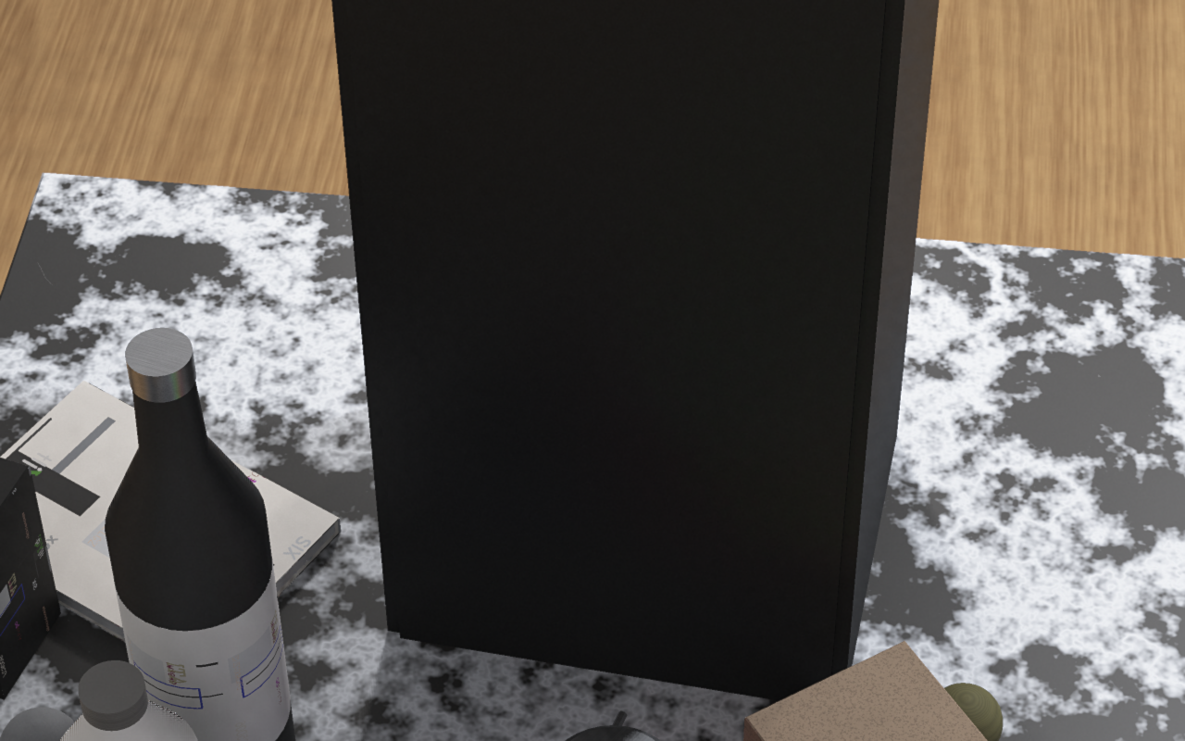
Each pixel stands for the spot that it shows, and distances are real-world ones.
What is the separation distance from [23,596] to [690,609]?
346 millimetres

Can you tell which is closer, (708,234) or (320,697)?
(708,234)

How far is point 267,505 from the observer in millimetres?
1691

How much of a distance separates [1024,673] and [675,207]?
1.289 ft

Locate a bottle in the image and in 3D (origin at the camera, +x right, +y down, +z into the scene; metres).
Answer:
(194,561), at (-0.184, 0.088, 1.427)

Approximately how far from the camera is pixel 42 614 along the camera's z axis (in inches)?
64.25

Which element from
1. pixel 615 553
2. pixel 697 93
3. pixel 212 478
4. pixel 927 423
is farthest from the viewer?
pixel 927 423

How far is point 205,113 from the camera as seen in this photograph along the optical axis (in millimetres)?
3089

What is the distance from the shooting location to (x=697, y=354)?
4.710 feet

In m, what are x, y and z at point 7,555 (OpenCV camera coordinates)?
(-0.298, 0.094, 1.572)

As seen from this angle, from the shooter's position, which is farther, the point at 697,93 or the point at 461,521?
the point at 461,521

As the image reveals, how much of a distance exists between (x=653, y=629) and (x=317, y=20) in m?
1.698

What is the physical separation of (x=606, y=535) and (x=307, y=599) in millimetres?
202

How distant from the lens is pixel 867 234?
136.2cm

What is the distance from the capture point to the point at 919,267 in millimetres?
1831

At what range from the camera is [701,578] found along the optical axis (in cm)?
155.4

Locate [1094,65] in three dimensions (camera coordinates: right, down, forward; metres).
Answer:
(0.509, -0.309, 3.129)

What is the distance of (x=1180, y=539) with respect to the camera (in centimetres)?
168.6
